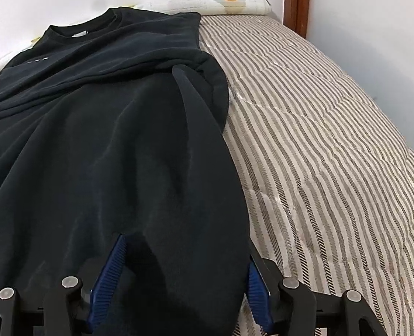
What's the 3D distance the sweatshirt at (58,157) to the mattress at (341,169)? Tell me briefly. Answer: As the crow flies, the sweatshirt at (58,157) to the mattress at (341,169) is 9.4 in.
Work out how far the point at (252,257) is from the point at (160,51). Tell me briefly. Answer: The distance separating the point at (252,257) and the point at (160,51) is roughly 9.5 in.
Work out how far the sweatshirt at (58,157) is from the camera's viewpoint. Tell me briefly. Answer: From the lens, the sweatshirt at (58,157) is about 6.3 in away.
From where this photo was taken, how far away is the mattress at (341,169)? Tell me briefly. Answer: Relative to the camera, the mattress at (341,169) sits at a depth of 6.6 in.
